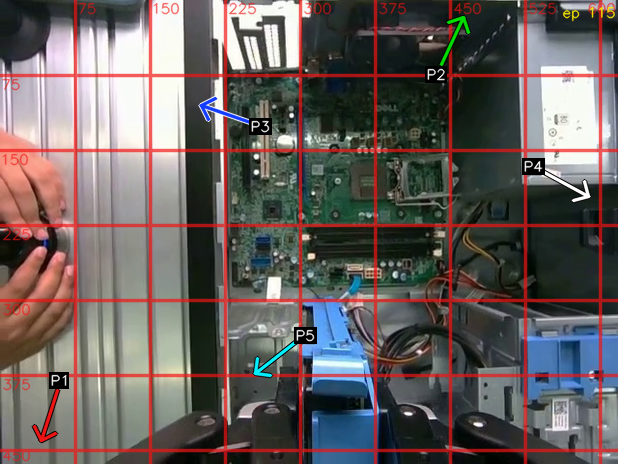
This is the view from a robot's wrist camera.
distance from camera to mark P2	12 in
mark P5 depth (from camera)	18 in
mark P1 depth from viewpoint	17 in
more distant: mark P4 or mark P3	mark P4
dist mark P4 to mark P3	14 in
